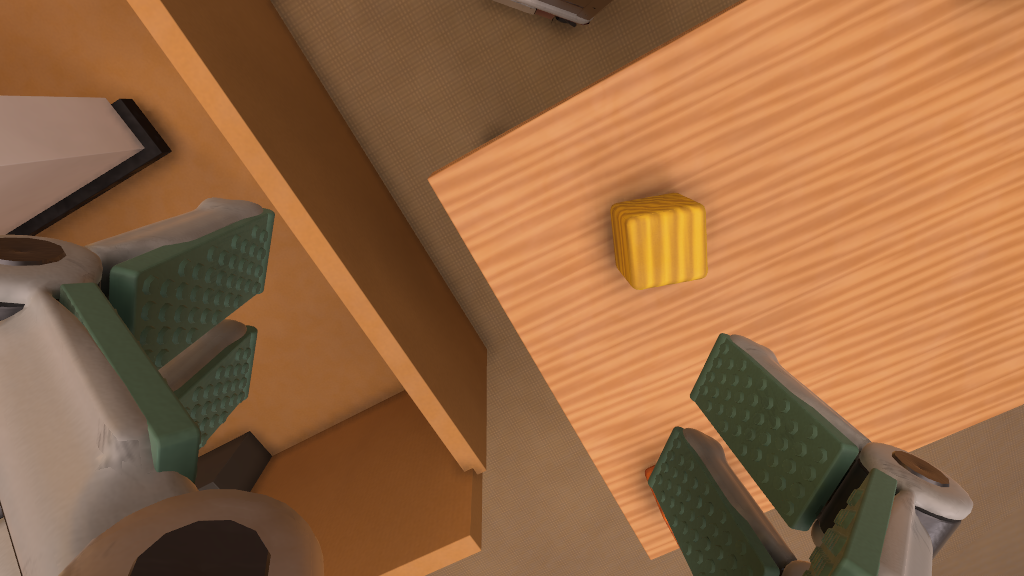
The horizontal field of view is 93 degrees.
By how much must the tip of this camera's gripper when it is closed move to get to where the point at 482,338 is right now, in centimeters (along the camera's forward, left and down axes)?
(129.4, 7.9, 12.7)

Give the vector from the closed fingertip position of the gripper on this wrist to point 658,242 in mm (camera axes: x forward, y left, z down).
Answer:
(359, -152, -65)

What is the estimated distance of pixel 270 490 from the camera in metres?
1.29

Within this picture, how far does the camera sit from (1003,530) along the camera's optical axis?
5.865 ft

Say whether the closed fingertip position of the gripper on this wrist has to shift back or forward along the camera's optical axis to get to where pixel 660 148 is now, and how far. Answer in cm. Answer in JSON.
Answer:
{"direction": "forward", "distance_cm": 40.5}

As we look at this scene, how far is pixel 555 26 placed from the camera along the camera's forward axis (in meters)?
1.15

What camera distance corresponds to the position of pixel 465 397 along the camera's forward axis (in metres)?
1.05

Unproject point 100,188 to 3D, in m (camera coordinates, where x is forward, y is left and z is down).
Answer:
(1.123, 0.943, -0.228)

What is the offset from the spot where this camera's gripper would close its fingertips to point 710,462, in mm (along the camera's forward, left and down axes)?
(-4, -57, 25)

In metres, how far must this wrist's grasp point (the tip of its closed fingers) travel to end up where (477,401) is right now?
1.02

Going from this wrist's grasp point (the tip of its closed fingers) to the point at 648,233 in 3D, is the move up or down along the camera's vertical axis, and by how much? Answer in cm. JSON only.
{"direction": "up", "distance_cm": 7.3}

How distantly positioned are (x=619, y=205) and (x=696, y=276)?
11.0 centimetres

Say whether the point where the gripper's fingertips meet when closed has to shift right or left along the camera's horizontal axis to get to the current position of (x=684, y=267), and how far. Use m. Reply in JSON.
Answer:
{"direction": "right", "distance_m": 0.182}

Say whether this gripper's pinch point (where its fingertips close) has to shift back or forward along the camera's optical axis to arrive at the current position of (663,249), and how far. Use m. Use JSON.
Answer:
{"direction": "forward", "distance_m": 0.361}

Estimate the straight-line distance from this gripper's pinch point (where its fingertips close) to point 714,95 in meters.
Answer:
0.50

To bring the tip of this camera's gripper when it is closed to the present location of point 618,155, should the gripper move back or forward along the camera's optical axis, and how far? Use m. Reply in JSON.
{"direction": "forward", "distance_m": 0.406}

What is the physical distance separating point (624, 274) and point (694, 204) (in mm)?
101

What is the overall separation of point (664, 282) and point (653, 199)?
0.09 meters

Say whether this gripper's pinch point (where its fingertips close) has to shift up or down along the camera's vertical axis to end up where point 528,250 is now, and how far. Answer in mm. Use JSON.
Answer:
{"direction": "up", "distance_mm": 63}

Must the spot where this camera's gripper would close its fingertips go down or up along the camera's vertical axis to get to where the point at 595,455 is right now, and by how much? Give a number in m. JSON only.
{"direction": "down", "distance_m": 0.210}
